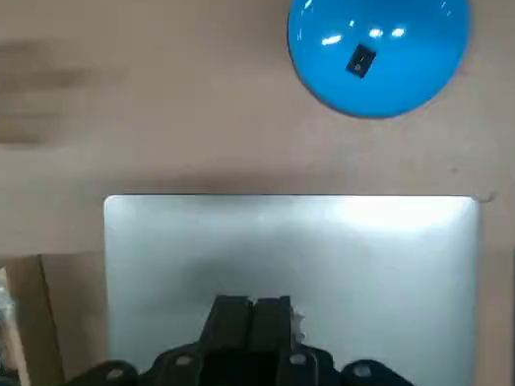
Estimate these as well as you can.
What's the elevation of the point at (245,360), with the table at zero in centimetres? Relative to the table, the height of the point at (245,360) is 21.1cm.
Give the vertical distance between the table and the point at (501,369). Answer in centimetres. Measured up from the table, the point at (501,369) is at 0.0cm.
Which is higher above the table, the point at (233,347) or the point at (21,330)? Of the point at (233,347) and the point at (21,330), the point at (233,347) is higher.
